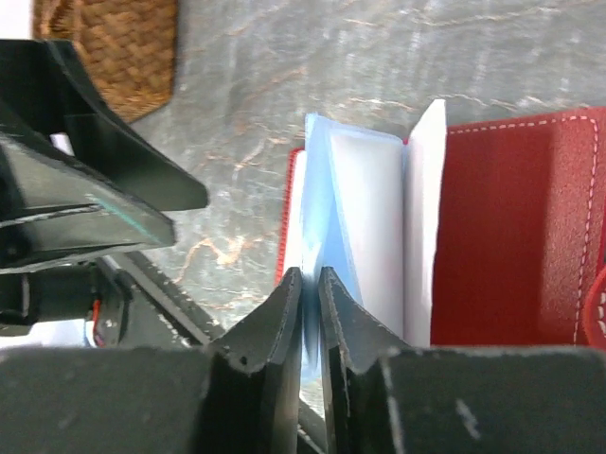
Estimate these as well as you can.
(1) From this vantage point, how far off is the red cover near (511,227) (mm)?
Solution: 128mm
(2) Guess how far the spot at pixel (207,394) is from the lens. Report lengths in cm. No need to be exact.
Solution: 3cm
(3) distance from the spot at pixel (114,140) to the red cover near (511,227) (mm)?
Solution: 212mm
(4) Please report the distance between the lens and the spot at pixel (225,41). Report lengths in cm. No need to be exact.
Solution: 30cm
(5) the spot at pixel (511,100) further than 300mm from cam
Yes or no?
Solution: No
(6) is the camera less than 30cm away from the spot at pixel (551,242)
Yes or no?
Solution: Yes
